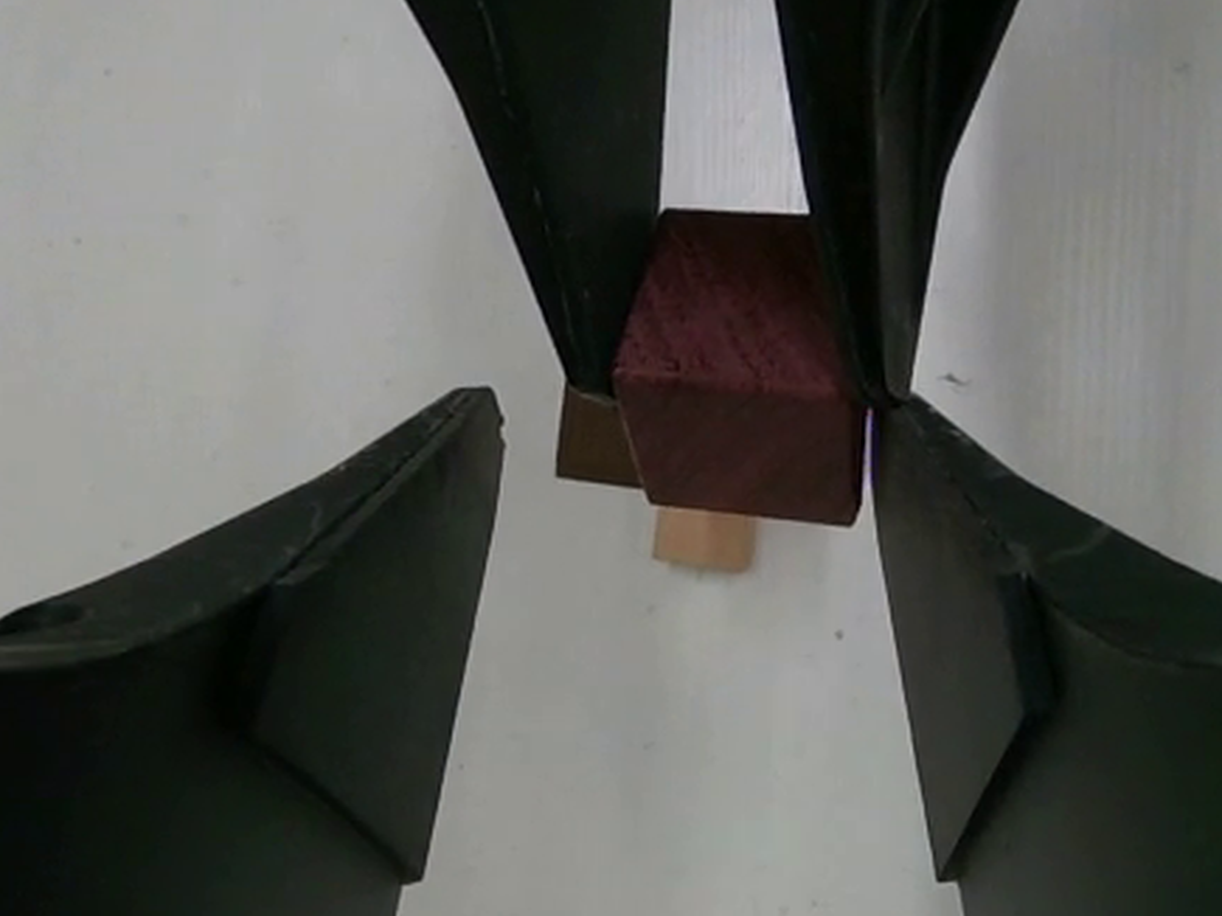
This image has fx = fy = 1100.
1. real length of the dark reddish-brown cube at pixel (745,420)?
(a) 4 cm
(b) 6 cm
(a)
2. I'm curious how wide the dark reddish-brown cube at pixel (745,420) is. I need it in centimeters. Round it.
3 cm
